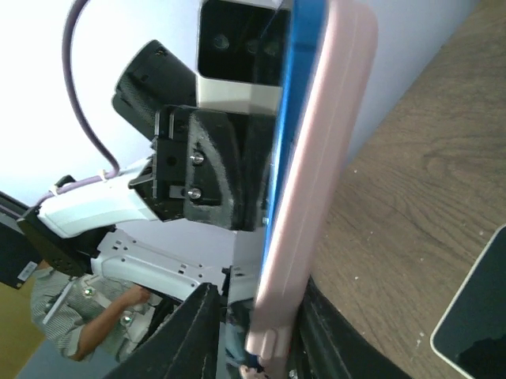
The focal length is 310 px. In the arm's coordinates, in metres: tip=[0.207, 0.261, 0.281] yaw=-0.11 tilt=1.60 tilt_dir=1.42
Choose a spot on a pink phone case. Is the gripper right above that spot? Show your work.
Pink phone case: pixel (349, 43)
Going straight down, the gripper lands: below the picture
Error right in the picture: about 0.069 m
Error up in the picture: about -0.003 m
Picture right, in the arm's axes = (cos(yaw), sin(yaw)) = (cos(-0.11), sin(-0.11)) = (0.994, -0.110)
Picture up, in the arm's axes = (-sin(yaw), cos(yaw)) = (0.110, 0.994)
Move = error right * picture right + error up * picture up = 0.069 * (0.994, -0.110) + (-0.003) * (0.110, 0.994) = (0.068, -0.011) m
Goal = tip + move = (0.207, 0.261) + (0.068, -0.011) = (0.275, 0.250) m
Length of the move = sqrt(0.068^2 + (-0.011)^2) = 0.069 m
Lined up (within 0.02 m)? 0.069 >= 0.02, so no
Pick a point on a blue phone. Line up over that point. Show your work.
Blue phone: pixel (306, 12)
Going straight down, the gripper lands: below the picture
Error right in the picture: about 0.069 m
Error up in the picture: about 0.004 m
Picture right, in the arm's axes = (cos(yaw), sin(yaw)) = (cos(-0.11), sin(-0.11)) = (0.994, -0.110)
Picture up, in the arm's axes = (-sin(yaw), cos(yaw)) = (0.110, 0.994)
Move = error right * picture right + error up * picture up = 0.069 * (0.994, -0.110) + 0.004 * (0.110, 0.994) = (0.069, -0.004) m
Goal = tip + move = (0.207, 0.261) + (0.069, -0.004) = (0.276, 0.257) m
Length of the move = sqrt(0.069^2 + (-0.004)^2) = 0.069 m
Already lined up (within 0.02 m)? 0.069 >= 0.02, so no
